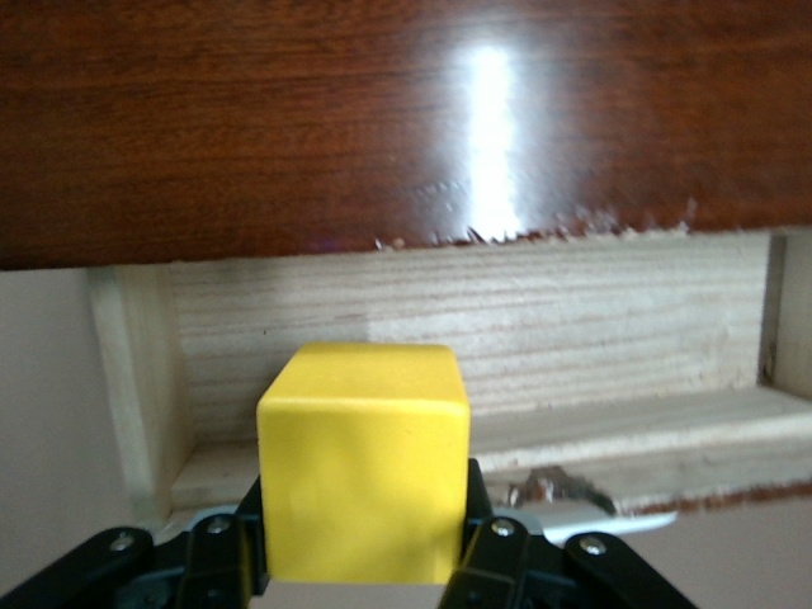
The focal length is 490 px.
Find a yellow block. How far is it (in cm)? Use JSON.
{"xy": [362, 424], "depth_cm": 11.6}
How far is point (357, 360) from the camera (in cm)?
14.7
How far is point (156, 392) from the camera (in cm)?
19.7
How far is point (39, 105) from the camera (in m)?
0.128
